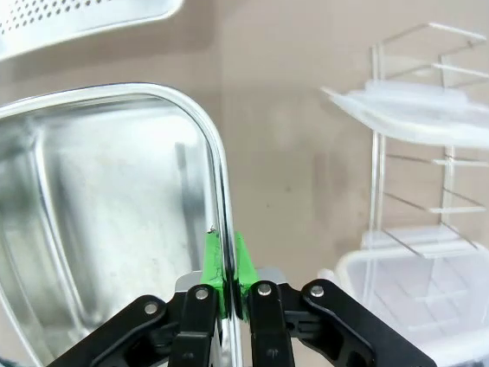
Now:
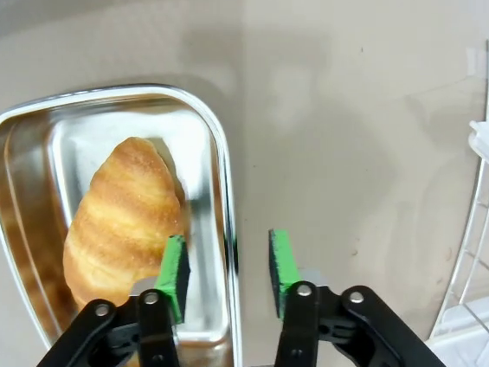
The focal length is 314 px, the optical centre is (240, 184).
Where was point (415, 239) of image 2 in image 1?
[331, 179]
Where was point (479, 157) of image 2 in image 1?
[371, 123]
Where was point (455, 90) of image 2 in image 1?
[345, 82]
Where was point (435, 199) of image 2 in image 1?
[341, 152]
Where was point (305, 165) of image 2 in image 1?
[251, 134]
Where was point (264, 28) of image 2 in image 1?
[224, 61]
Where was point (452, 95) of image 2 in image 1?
[343, 85]
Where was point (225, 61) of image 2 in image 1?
[203, 80]
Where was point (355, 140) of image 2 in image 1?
[279, 118]
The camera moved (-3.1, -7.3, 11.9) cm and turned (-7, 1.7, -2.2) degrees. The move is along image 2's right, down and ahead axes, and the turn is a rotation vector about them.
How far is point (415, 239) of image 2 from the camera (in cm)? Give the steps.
Same point in image 1: (331, 179)
Lens distortion: too large to triangulate
Depth ≈ 17.7 cm
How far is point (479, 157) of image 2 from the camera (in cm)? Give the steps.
Same point in image 1: (371, 123)
Lens distortion: too large to triangulate
Depth ≈ 16.1 cm
